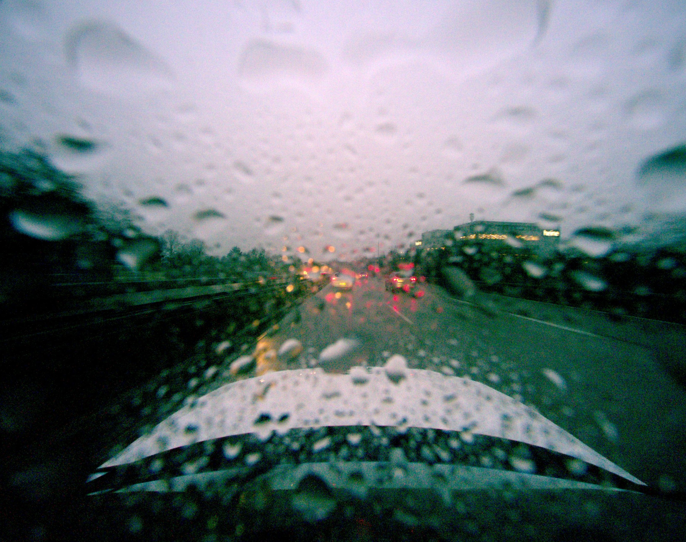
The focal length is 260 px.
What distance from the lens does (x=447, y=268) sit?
104 ft

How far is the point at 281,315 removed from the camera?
8897mm

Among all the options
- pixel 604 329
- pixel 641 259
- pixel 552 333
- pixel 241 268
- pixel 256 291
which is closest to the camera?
pixel 552 333

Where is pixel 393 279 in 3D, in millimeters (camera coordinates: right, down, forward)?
(3183, 696, 17754)

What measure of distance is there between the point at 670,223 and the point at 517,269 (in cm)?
884

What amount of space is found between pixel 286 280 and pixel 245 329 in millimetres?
9530

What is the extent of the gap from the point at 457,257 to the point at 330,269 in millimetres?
16582

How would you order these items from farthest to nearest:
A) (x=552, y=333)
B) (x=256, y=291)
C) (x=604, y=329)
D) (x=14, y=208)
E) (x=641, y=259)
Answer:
(x=14, y=208)
(x=641, y=259)
(x=256, y=291)
(x=604, y=329)
(x=552, y=333)

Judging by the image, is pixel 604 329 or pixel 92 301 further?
pixel 604 329

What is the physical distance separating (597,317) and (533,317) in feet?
6.76

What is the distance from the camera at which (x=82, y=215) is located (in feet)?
81.0

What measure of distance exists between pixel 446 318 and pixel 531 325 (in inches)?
85.5

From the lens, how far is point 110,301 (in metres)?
4.17

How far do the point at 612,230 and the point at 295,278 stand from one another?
42116 mm

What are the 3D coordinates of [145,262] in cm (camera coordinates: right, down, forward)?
(-1948, -62, 2475)

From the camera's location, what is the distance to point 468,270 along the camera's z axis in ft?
89.0

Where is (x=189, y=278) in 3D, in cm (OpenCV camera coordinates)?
(-373, 22, 605)

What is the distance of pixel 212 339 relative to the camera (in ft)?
18.3

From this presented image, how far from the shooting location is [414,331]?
6.43 meters

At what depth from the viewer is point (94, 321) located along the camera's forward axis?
12.5ft

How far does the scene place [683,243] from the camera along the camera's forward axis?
37.6 feet

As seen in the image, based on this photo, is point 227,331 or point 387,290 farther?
point 387,290

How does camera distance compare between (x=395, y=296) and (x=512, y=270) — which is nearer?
(x=395, y=296)
